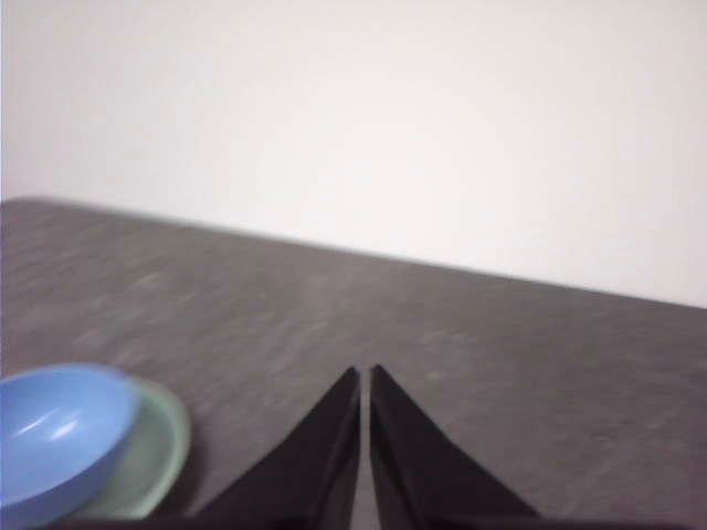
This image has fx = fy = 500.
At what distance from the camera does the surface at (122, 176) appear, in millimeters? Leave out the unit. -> 861
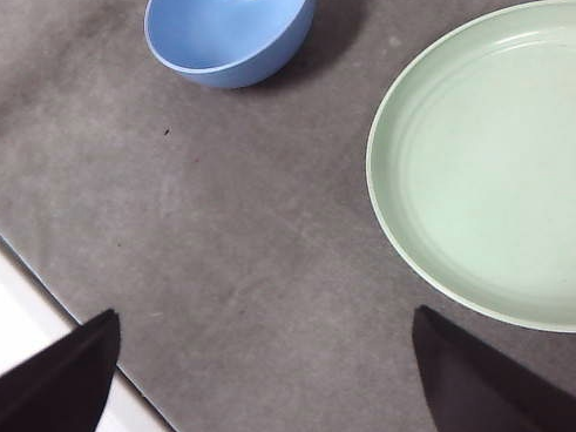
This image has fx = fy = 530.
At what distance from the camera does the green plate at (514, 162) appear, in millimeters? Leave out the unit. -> 321
